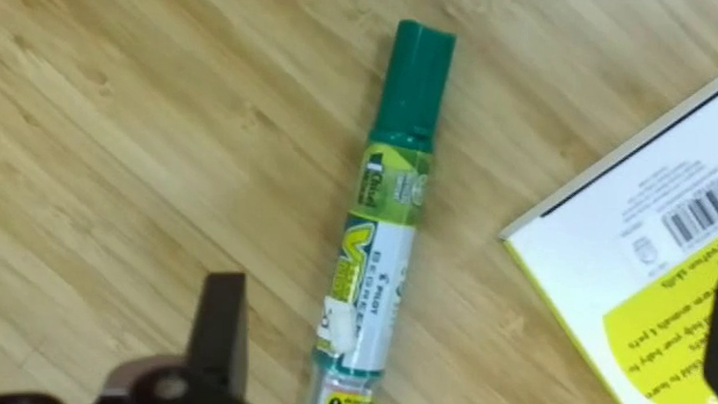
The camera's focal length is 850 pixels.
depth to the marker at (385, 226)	9.5 inches
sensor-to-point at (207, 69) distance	10.0 inches
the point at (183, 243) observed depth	10.2 inches
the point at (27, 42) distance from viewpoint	9.8 inches
